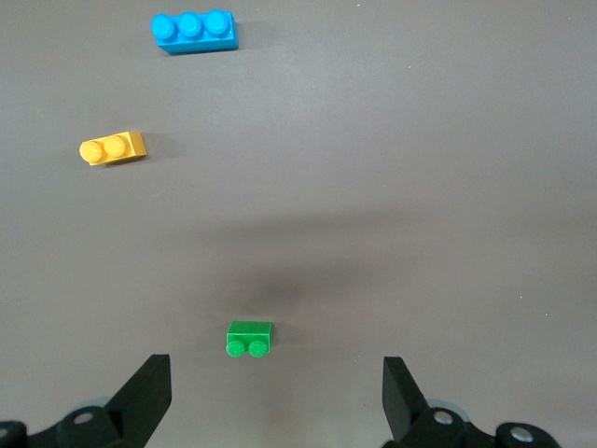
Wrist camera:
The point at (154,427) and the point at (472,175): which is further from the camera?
Looks like the point at (472,175).
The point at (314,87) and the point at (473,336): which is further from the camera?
Looks like the point at (473,336).
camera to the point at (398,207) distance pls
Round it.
Approximately 21 inches.
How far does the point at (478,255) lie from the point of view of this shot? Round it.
That's 22 inches.
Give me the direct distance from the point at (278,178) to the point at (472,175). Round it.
11 inches
